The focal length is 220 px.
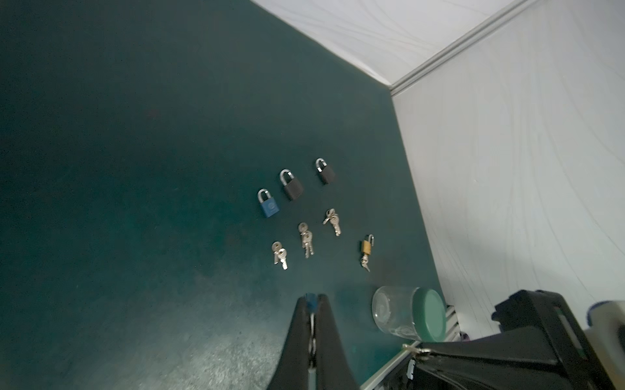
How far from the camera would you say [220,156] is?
32.8cm

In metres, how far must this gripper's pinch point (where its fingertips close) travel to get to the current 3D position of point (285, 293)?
0.27

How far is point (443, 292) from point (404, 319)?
42.3 centimetres

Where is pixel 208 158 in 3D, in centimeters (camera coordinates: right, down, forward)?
(-14.4, -3.9, 31.7)

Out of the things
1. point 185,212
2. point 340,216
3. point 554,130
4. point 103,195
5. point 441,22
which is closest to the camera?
point 103,195

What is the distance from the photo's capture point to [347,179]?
0.51m

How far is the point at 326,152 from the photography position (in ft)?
1.60

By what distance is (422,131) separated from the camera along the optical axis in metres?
0.77

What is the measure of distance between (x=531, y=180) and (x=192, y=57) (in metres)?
0.81

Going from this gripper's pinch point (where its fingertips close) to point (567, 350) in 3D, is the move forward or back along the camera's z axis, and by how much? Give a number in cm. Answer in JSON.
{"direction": "forward", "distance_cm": 4.6}

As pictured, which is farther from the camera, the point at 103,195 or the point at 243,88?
the point at 243,88

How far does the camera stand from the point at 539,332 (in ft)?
0.49

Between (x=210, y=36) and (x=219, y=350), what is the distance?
1.447 ft

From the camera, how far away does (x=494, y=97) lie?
0.62m

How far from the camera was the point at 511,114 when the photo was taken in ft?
1.96

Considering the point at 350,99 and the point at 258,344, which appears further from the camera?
the point at 350,99

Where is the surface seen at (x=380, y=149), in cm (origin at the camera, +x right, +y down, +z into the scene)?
(21.4, -10.4, 64.9)

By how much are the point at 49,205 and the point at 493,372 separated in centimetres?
38.3

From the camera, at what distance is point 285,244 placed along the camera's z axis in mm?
361

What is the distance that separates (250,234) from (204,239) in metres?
0.06

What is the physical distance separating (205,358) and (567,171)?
2.656 ft

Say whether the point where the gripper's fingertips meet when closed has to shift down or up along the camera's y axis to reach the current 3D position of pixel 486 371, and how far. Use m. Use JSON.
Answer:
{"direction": "down", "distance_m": 0.061}

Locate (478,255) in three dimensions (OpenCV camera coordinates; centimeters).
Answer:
(49.8, 19.0, 64.2)

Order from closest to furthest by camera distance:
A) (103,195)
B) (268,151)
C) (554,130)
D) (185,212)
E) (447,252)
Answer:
(103,195) < (185,212) < (268,151) < (554,130) < (447,252)

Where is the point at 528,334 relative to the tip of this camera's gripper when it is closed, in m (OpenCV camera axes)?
(0.151, 0.044, 0.055)

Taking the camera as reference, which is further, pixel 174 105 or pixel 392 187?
pixel 392 187

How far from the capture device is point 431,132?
2.468 feet
